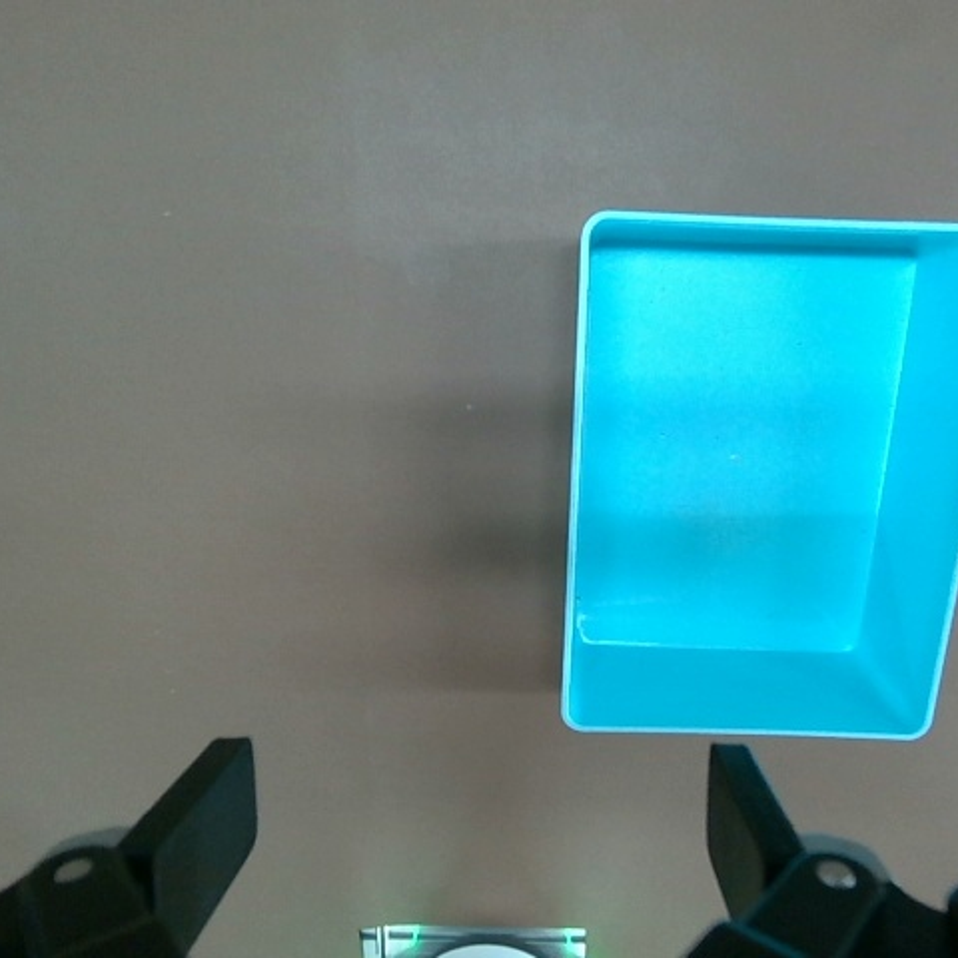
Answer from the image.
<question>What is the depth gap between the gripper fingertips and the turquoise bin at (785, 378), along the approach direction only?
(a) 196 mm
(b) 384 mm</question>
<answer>(b)</answer>
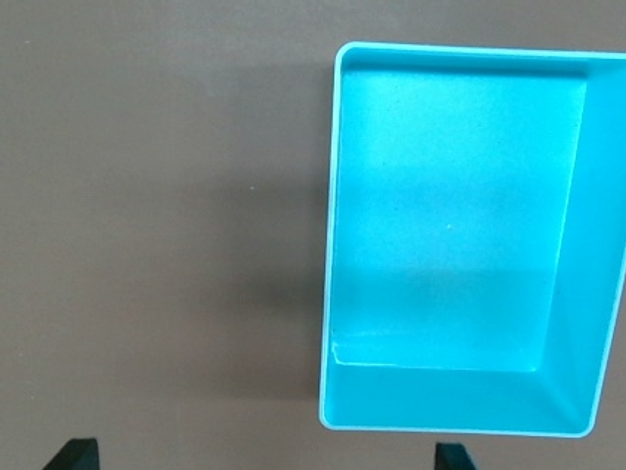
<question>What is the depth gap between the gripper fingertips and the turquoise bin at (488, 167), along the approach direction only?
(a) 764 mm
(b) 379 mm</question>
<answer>(b)</answer>
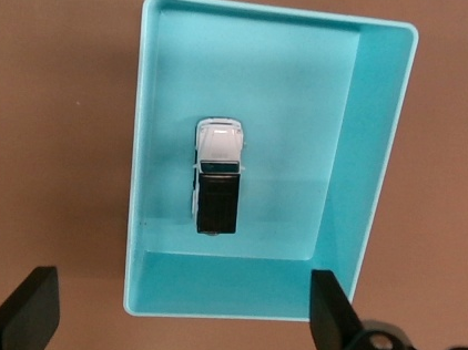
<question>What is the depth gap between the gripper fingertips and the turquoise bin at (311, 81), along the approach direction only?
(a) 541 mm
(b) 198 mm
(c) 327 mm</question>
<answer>(c)</answer>
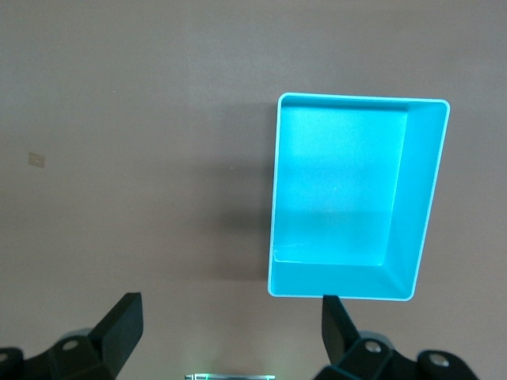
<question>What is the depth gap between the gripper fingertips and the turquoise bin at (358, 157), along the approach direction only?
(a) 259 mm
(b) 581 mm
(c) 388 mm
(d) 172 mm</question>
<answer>(c)</answer>
